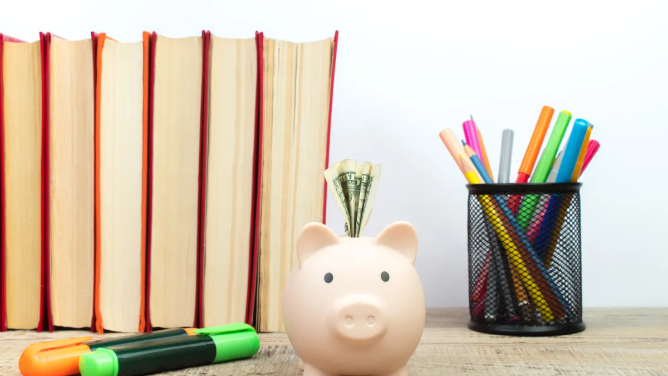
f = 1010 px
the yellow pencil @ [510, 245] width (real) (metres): 0.007
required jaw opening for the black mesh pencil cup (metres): 0.075
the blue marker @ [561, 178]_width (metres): 0.010
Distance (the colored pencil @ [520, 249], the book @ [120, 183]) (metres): 0.272
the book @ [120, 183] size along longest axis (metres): 0.193
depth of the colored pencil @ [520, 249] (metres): 0.681
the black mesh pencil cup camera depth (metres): 0.680
